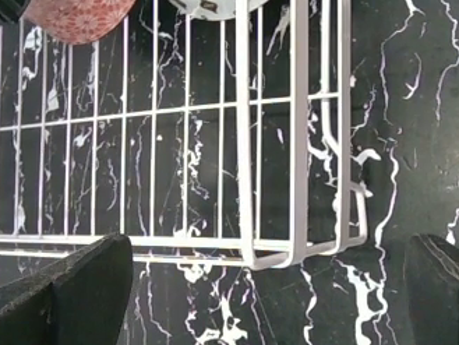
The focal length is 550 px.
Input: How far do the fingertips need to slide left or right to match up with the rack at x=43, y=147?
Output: 20.5 centimetres left.
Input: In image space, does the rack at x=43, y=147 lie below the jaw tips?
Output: No.
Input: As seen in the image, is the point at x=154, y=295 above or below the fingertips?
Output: Below.
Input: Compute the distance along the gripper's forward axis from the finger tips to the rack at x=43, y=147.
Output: Roughly 24.1 centimetres.
